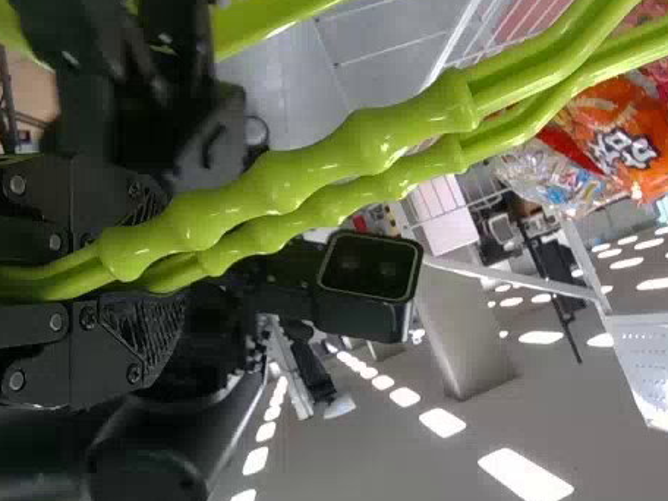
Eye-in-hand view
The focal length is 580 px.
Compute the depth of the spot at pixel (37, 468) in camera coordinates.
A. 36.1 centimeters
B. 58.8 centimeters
A
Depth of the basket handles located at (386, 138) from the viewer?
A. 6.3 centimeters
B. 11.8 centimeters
B
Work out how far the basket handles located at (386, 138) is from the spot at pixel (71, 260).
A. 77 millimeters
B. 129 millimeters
A
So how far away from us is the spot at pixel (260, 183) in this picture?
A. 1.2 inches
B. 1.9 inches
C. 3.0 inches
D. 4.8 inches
D
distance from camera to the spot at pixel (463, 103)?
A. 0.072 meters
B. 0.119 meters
B
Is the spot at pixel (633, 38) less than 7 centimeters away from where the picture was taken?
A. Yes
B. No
B
